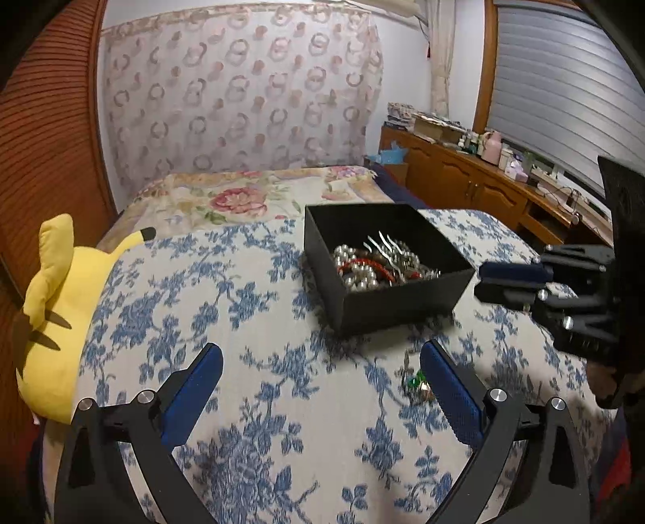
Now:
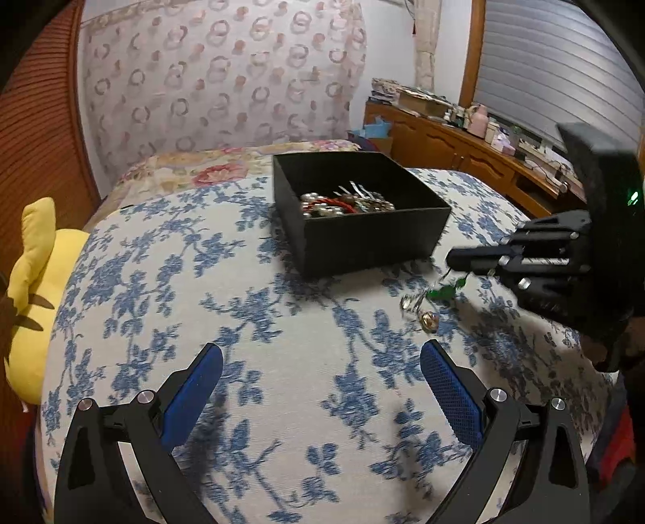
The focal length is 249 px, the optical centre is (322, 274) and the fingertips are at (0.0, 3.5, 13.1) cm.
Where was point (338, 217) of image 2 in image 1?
[376, 285]
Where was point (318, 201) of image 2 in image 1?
[351, 260]
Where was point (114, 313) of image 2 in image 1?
[149, 358]
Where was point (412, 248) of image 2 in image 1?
[435, 305]
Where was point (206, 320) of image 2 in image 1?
[247, 374]
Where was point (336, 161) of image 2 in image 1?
[364, 212]
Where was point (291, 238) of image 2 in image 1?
[324, 293]
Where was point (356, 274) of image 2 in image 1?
[384, 332]
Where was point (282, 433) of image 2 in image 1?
[320, 477]
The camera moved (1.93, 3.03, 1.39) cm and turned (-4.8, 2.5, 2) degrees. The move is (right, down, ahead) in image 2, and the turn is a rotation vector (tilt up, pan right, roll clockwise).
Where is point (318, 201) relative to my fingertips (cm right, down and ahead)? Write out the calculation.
Match in image 1: (351, 260)
Lens distortion: small
Without the rotation = (351, 260) rotated by (4.8, -2.5, -2) degrees = (339, 238)
Shift in y = 238 - 201 = 37 px
Pixels from centre = 238 - 274 = -36 px
Depth = (focal length × move down - pixels from centre × move ahead) / shift = (249 × 3.03 - (-36) × 1.39) / 37 = (754.47 - (-50.04)) / 37 = 804.51 / 37 = 21.7 cm
Right of the camera ≈ -0.3 cm
Down from the camera ≈ -6.6 cm
From the fingertips = (right, down, depth) - fingertips = (-0.3, -6.6, 21.7) - (0.0, 3.5, 13.1) = (-0.3, -10.1, 8.6) cm
Would closing now pinch that exact spot? no
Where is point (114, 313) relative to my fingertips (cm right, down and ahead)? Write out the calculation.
Match in image 1: (149, 358)
Lens distortion: too large to triangulate
Estimated depth ≈ 14.7 cm
Right of the camera ≈ -16.9 cm
Down from the camera ≈ 3.2 cm
From the fingertips = (right, down, depth) - fingertips = (-16.9, 3.2, 14.7) - (0.0, 3.5, 13.1) = (-16.9, -0.3, 1.6) cm
Would closing now pinch that exact spot? no
